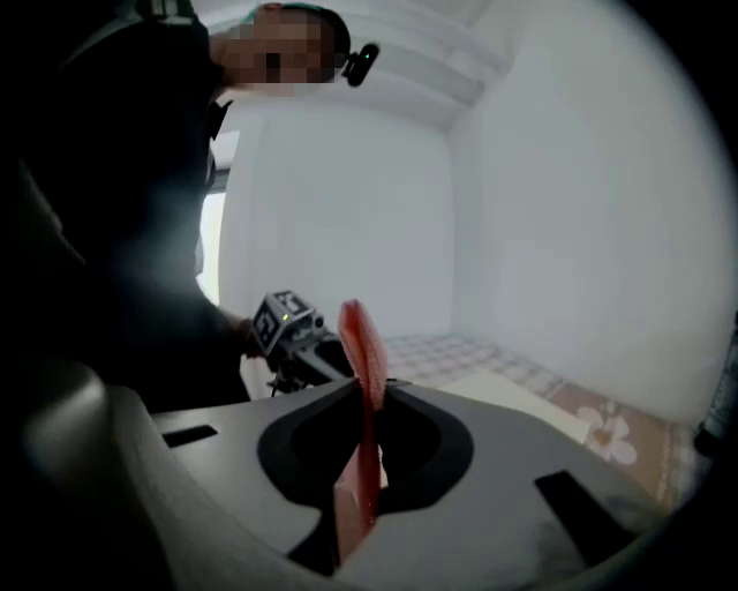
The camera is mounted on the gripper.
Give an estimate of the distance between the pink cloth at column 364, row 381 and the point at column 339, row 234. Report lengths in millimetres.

~673 mm

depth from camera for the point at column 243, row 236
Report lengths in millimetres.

~578 mm

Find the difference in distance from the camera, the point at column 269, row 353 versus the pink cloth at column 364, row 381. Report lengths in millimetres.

~116 mm

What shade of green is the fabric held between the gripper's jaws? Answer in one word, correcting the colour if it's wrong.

Pink

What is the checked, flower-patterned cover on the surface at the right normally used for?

It is normally used to cover and protect a surface such as a table or bed.

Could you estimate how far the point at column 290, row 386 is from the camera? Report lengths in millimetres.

~211 mm

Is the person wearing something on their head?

Yes, there is headwear.

